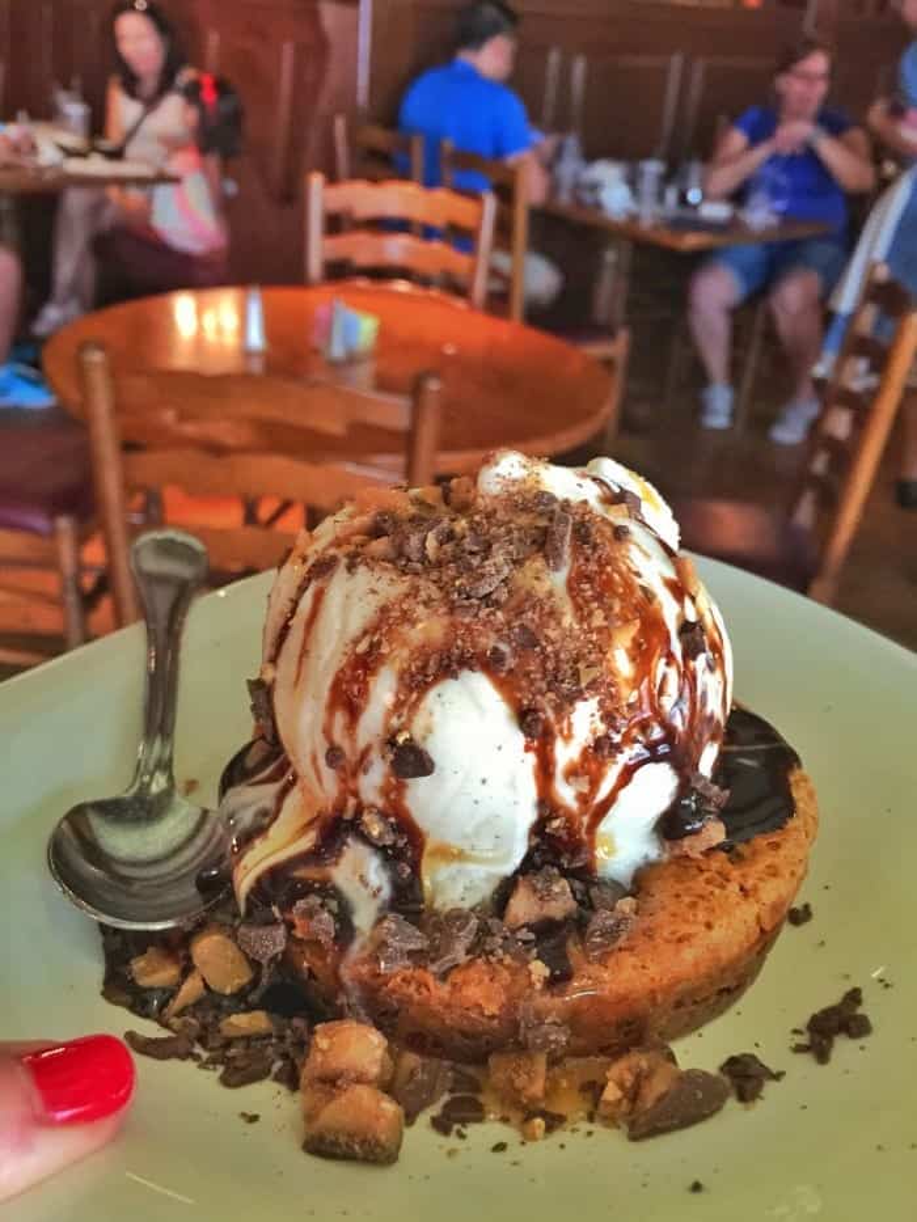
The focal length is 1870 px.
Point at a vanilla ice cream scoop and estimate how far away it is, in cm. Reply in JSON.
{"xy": [480, 690], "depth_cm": 34.9}
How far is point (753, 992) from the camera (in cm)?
36.6
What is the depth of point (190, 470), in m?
0.50
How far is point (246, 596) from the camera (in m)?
0.47
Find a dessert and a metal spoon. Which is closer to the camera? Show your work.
Dessert: at (491, 819), depth ~ 35.2 cm
Metal spoon: at (149, 817), depth ~ 39.2 cm
Compare the depths: 35.2 < 39.2
Closer to the camera: dessert
